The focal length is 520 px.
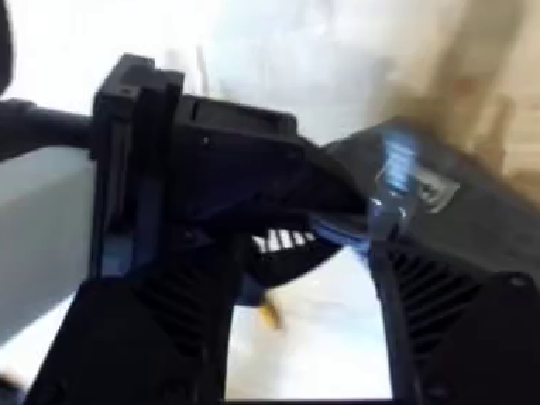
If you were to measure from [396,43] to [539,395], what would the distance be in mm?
239

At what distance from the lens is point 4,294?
16.2cm

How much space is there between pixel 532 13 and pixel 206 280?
213mm

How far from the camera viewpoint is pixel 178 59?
0.420m

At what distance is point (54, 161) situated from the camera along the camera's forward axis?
0.596 feet

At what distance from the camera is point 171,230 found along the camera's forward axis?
21.5cm

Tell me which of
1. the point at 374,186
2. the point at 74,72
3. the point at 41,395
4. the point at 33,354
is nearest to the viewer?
the point at 41,395

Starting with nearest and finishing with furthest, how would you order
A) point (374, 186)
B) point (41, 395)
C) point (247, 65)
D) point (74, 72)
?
point (41, 395), point (374, 186), point (247, 65), point (74, 72)

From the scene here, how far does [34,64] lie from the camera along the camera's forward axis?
55.5 cm

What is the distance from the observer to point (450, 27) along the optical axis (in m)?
0.280

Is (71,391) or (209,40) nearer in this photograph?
(71,391)

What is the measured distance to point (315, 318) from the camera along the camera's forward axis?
380 mm

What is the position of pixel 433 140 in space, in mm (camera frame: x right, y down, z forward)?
(93, -35, 289)

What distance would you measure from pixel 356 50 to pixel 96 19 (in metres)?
0.270

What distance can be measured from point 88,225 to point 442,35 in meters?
0.211

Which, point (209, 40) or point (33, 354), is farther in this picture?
point (33, 354)

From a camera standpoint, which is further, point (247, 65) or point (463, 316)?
point (247, 65)

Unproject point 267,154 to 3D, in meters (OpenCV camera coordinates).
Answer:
(-0.001, -0.019, 0.207)

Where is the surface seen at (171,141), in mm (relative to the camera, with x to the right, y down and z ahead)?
(-37, -23, 199)

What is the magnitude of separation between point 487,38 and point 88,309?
238mm

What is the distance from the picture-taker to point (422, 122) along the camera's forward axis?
30.1cm

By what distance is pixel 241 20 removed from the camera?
1.220ft

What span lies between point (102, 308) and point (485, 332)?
0.100 m
